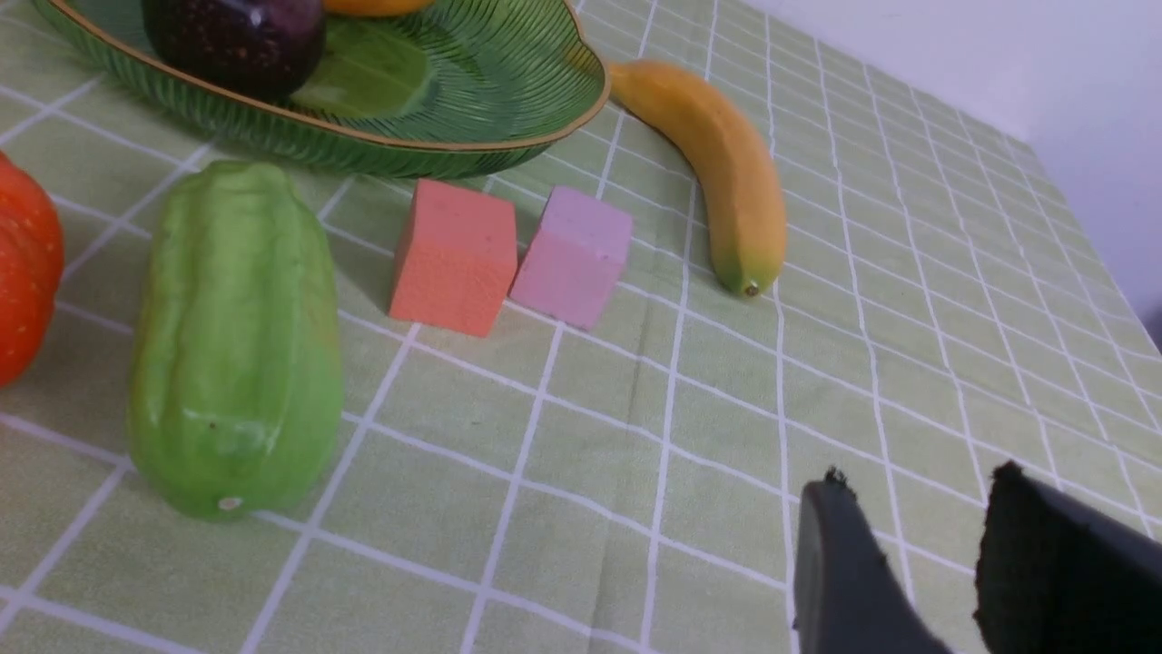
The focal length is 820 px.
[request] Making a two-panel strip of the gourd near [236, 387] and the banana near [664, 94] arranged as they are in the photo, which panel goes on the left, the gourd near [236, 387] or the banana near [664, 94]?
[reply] the gourd
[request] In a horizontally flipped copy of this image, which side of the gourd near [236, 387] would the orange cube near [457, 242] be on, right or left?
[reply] left
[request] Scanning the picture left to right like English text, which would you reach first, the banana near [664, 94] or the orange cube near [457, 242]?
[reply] the orange cube
